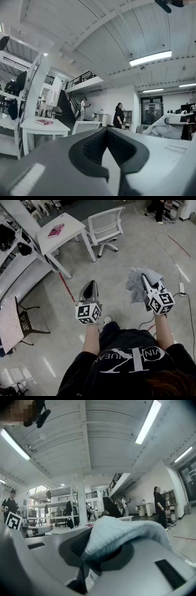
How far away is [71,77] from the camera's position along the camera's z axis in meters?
7.75

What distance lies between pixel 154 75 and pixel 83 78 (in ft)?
15.86

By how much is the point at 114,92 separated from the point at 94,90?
1.34 m

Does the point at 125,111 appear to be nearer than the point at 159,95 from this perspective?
Yes

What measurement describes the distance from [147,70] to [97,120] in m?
3.92

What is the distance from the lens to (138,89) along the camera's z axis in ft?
12.58

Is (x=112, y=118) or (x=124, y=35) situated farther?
(x=112, y=118)

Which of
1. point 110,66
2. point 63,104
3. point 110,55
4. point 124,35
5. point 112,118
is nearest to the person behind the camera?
point 124,35

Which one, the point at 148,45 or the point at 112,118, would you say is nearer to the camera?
the point at 148,45

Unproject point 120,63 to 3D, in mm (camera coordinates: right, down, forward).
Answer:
(820, -1327, 2248)

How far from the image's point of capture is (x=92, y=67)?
2.47 meters

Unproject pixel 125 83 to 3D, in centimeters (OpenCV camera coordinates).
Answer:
(164.1, -88.1, 363.5)

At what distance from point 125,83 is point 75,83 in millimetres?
4455

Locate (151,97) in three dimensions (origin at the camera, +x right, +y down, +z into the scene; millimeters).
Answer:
(4591, 6, 4631)

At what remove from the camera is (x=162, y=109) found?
12.464 feet

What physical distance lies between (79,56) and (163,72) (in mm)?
3563

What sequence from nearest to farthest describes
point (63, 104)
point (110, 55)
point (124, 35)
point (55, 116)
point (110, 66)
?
point (124, 35) < point (110, 55) < point (110, 66) < point (55, 116) < point (63, 104)

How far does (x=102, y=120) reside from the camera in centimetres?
378.3

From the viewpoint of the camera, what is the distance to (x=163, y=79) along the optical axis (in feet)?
7.79

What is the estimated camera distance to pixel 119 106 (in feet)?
8.33

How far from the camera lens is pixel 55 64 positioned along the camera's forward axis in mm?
6072

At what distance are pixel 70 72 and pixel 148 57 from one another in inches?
309.87

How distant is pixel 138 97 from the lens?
4.16 m
